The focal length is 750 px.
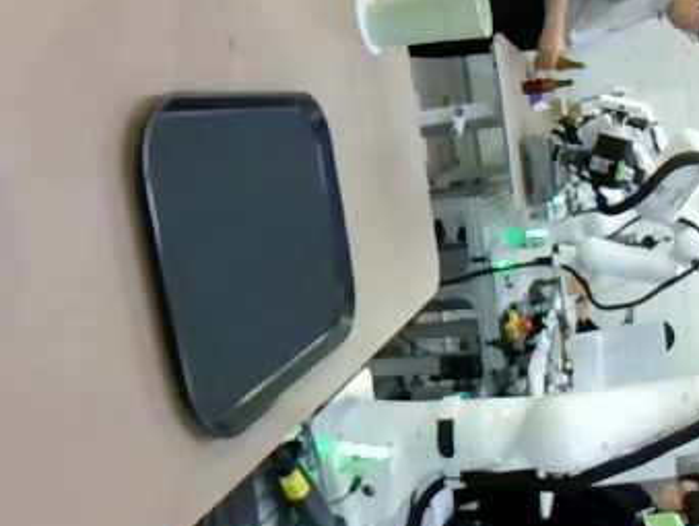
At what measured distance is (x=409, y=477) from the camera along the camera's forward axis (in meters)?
1.082

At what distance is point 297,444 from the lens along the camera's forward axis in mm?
925

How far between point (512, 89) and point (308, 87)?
173.1cm

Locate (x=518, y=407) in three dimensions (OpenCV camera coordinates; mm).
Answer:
(244, 210, 1057)

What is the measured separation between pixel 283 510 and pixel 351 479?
0.153m

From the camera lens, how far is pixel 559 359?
2.690 metres

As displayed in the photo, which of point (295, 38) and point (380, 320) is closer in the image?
point (295, 38)

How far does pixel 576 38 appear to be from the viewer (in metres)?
2.518

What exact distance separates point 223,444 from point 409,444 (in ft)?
1.759

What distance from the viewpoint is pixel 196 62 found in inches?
23.39

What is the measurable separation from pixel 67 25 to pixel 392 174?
25.26 inches

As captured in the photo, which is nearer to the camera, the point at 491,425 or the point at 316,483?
the point at 316,483

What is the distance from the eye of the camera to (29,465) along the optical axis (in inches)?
15.31

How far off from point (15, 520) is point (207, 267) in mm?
265

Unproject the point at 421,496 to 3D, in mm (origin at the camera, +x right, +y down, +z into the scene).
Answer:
(109, 361, 1122)

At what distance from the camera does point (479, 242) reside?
2684mm

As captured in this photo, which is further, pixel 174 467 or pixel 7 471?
pixel 174 467

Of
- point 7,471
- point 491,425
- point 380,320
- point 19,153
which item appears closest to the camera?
point 7,471

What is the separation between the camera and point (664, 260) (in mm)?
2247

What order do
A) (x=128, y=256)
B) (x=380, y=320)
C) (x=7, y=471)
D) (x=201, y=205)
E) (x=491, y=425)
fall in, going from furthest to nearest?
(x=491, y=425), (x=380, y=320), (x=201, y=205), (x=128, y=256), (x=7, y=471)

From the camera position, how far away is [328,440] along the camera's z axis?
3.547 feet

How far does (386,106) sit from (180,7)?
506 millimetres

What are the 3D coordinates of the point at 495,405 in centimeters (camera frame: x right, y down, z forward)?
(21.3, 20.8, 107.0)
